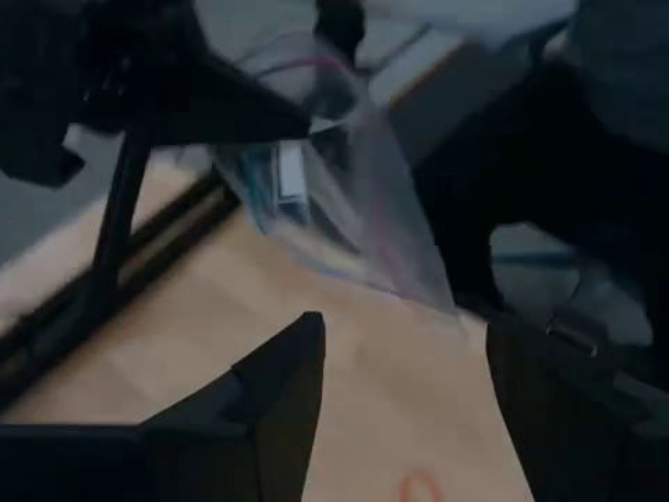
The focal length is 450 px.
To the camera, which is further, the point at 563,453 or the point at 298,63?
the point at 298,63

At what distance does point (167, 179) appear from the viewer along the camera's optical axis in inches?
26.00

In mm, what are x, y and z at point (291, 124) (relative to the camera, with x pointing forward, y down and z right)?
(221, -61, -20)

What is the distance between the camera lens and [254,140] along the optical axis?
0.719ft

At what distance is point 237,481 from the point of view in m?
0.055

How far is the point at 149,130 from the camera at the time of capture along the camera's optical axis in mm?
196

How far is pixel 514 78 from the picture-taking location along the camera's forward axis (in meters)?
0.797

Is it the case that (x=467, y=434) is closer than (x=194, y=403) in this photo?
No

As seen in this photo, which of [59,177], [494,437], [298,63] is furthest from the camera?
[494,437]

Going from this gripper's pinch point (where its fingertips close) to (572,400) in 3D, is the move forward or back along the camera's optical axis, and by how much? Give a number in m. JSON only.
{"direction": "back", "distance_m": 0.040}

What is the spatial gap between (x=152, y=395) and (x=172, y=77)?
0.360 meters

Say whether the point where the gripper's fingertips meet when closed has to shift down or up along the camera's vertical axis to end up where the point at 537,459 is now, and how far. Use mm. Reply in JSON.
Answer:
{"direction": "down", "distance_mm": 18}

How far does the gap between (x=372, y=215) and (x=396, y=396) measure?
25.7 centimetres

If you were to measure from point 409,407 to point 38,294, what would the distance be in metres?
0.448

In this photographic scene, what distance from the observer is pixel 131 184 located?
0.464 metres

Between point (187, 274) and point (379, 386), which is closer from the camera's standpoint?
point (379, 386)

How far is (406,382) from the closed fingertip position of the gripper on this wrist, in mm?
339

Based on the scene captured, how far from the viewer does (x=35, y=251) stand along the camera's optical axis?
60.9cm

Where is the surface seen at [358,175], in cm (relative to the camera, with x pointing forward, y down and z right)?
(21.8, -3.7, 1.2)

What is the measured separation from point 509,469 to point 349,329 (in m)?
0.198

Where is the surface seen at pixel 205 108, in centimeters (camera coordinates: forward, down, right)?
(20.5, -6.3, -5.6)

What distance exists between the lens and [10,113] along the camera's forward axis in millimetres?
131

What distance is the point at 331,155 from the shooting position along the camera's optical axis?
0.731 ft

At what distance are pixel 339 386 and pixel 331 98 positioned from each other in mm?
294

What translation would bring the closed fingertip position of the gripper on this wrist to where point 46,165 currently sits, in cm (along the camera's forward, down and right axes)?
(2.8, -4.5, -10.1)

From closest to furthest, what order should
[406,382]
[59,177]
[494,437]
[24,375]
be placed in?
1. [59,177]
2. [494,437]
3. [406,382]
4. [24,375]

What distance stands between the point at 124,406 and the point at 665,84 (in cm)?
75.7
